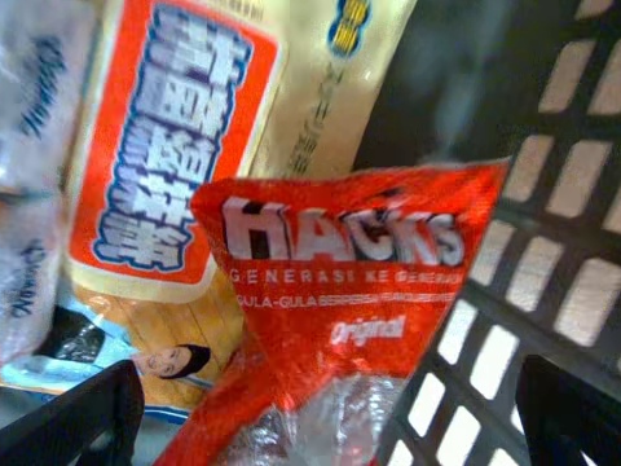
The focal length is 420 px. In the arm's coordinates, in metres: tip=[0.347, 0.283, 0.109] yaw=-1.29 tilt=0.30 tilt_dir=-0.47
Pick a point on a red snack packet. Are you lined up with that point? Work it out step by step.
Red snack packet: at (344, 253)
Where the gripper would land: (311, 333)
Error right in the picture ≈ 0.011 m
Error up in the picture ≈ 0.021 m
Picture right, in the arm's axes = (cos(yaw), sin(yaw)) = (cos(-1.29), sin(-1.29)) = (0.277, -0.961)
Picture up, in the arm's axes = (-sin(yaw), cos(yaw)) = (0.961, 0.277)
Move = error right * picture right + error up * picture up = 0.011 * (0.277, -0.961) + 0.021 * (0.961, 0.277) = (0.023, -0.005) m
Goal = tip + move = (0.347, 0.283) + (0.023, -0.005) = (0.370, 0.278) m
Distance to move = sqrt(0.023^2 + (-0.005)^2) = 0.024 m
Lined up (within 0.02 m)? 0.024 >= 0.02, so no
